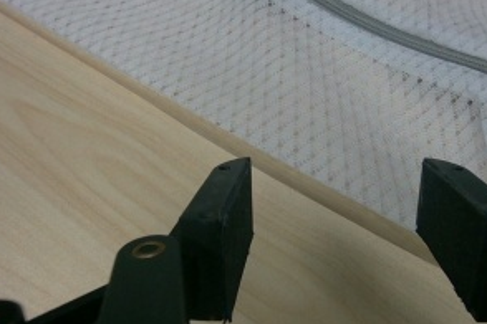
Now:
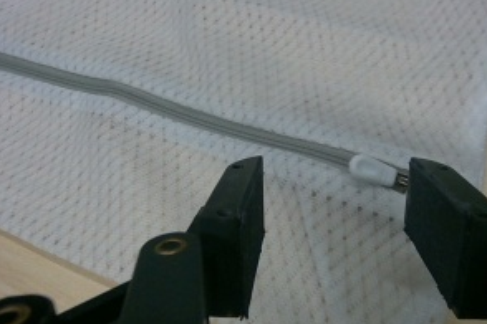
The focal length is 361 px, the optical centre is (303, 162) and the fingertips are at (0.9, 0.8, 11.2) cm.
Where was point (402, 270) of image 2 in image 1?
out of view
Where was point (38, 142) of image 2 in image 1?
[177, 7]
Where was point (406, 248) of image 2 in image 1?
out of view
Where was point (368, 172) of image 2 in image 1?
out of view
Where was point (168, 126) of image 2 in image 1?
[325, 19]
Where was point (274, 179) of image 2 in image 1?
[447, 90]
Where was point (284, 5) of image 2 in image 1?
out of view
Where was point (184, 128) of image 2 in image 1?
[343, 24]
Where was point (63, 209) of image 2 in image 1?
[211, 74]
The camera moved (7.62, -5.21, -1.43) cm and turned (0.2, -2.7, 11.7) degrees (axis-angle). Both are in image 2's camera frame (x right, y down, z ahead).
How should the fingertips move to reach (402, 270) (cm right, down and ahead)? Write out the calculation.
Same point in image 1: out of view, so can't triangulate
Estimated depth: about 14.7 cm
Right of the camera = (x - centre x) * depth / focal length = (402 - 303) * 14.7 / 361 = 4.0 cm
Down from the camera = (y - centre y) * depth / focal length = (270 - 162) * 14.7 / 361 = 4.4 cm
From the fingertips = (right, down, depth) - fingertips = (4.0, 4.4, 14.7) - (0.9, 0.8, 11.2) = (3.1, 3.6, 3.5) cm
Would the fingertips close on that exact spot? no
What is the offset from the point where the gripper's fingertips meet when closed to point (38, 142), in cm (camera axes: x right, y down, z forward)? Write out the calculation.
Same point in image 1: (177, 7)
Lens distortion: small
With the camera's turn undone = (177, 7) rotated by (-0.2, 2.7, -11.7) degrees = (168, 38)
Shift in x = 168 - 38 = 130 px
Pixels from centre = 168 - 303 = -135 px
Depth = (focal length * move right - pixels from centre * move ahead) / shift = (361 * 7.62 - (-135) * (-1.43)) / 130 = (2750.82 - 193.05) / 130 = 2557.77 / 130 = 19.7 cm
Right of the camera = (x - centre x) * depth / focal length = (38 - 303) * 19.7 / 361 = -14.5 cm
Down from the camera = (y - centre y) * depth / focal length = (142 - 162) * 19.7 / 361 = -1.1 cm
From the fingertips = (right, down, depth) - fingertips = (-14.5, -1.1, 19.7) - (0.9, 0.8, 11.2) = (-15.4, -1.9, 8.5) cm
Would the fingertips close on that exact spot? no
